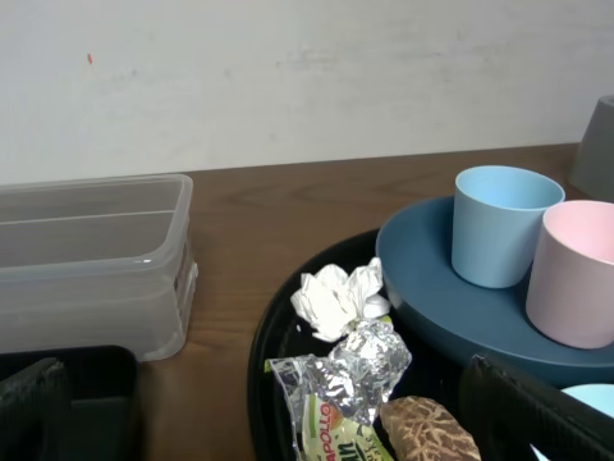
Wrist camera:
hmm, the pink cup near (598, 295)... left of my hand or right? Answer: right
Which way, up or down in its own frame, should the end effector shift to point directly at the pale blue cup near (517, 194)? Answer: down
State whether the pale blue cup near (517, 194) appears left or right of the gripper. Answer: right
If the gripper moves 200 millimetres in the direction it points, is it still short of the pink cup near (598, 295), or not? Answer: no
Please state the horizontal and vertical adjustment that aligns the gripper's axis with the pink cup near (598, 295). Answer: 202 millimetres to the right, 73 millimetres down
